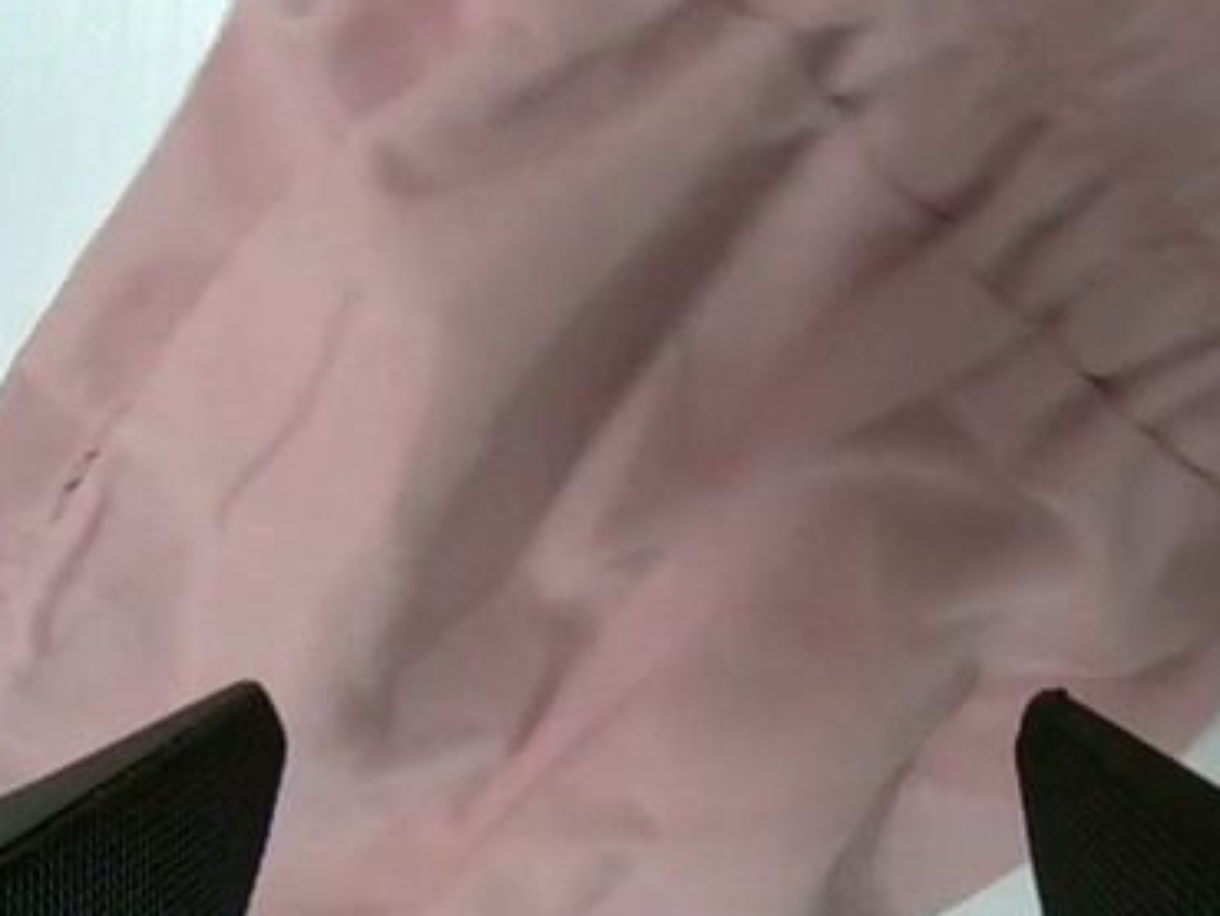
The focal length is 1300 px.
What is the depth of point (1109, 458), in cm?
20.1
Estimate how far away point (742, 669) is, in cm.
23.5
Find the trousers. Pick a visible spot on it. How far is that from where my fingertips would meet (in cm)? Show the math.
Where the fingertips would meet: at (643, 710), depth ≈ 14.9 cm
Trousers: at (633, 580), depth ≈ 24.4 cm
Ahead = object depth − fingertip depth = 24.4 − 14.9 = 9.5 cm
Right of the fingertips ≈ -0.6 cm
Down from the fingertips ≈ -1.4 cm
Distance = √(ahead² + right² + down²) = √(9.5² + (-0.6)² + (-1.4)²) = 9.6 cm
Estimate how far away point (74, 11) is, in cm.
22.2
